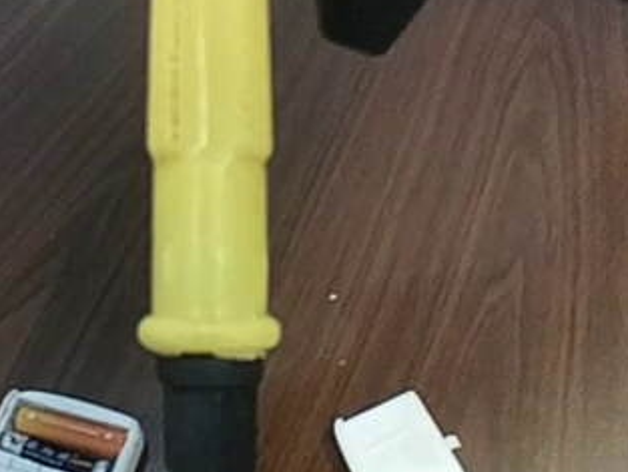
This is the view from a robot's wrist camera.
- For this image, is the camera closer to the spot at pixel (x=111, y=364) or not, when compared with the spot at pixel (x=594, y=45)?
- yes
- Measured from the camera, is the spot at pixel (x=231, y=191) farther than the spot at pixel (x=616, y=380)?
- no
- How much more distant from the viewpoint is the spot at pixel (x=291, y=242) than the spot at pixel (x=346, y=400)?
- ~4.8 cm
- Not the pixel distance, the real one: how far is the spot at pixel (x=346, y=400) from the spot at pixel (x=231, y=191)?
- ~17.3 cm
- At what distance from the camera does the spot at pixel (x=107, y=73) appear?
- ~37.4 cm
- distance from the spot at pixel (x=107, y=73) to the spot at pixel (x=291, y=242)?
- ~16.9 cm
